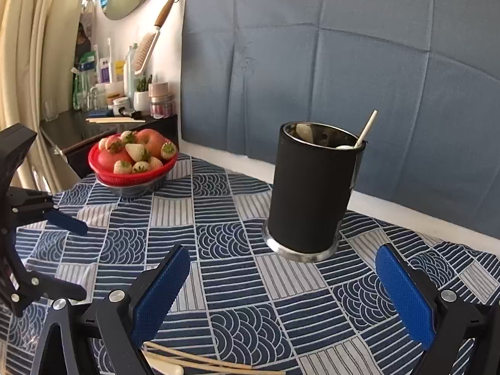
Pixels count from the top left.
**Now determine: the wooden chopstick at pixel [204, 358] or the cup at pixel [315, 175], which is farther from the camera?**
The cup

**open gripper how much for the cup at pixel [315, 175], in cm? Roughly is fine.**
Approx. 9 cm

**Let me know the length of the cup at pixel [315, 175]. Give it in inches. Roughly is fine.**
Approx. 8 in

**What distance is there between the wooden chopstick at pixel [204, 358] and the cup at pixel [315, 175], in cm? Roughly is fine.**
Approx. 22 cm

